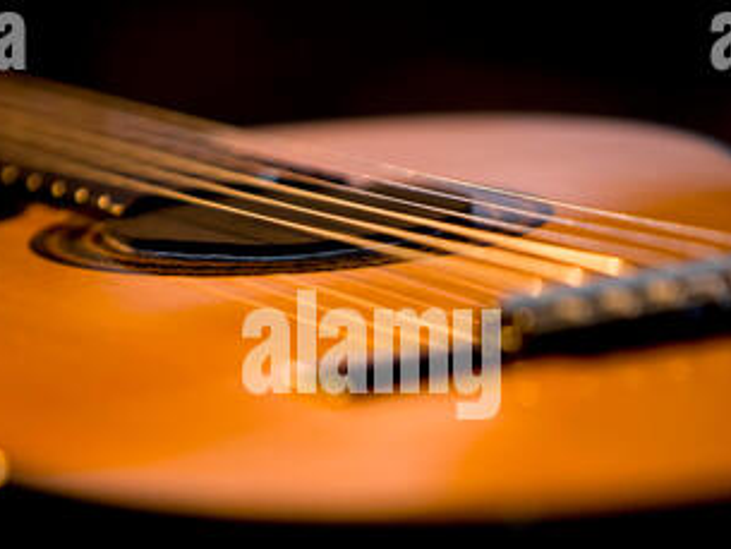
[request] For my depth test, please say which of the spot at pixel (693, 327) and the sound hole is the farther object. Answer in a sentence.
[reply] The sound hole, it's more distant.
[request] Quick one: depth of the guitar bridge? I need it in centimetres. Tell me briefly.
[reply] Looks like 36.4cm.
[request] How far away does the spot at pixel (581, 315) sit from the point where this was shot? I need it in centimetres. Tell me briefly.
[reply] Approximately 35.9cm.
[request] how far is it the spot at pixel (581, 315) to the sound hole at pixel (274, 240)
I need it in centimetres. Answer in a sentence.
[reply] It comes to 10.6cm.
